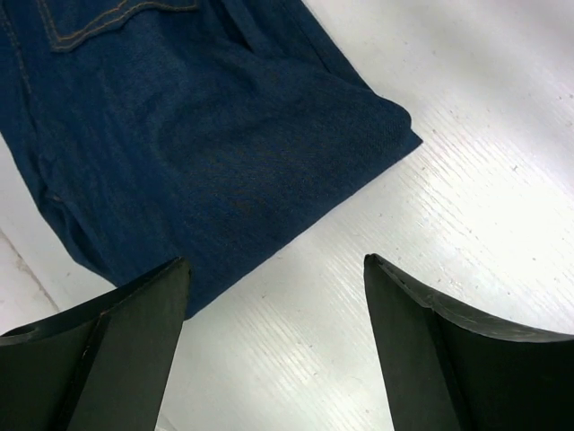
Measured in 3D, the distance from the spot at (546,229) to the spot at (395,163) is 11.2 centimetres.
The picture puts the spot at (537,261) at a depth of 23.7 centimetres.
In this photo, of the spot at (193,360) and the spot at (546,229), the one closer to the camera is the spot at (546,229).
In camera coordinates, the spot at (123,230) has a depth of 25.3 centimetres.
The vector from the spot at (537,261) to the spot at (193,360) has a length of 26.5 centimetres.
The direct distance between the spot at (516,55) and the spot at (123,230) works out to 30.1 centimetres.
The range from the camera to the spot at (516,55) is 24.2 centimetres.
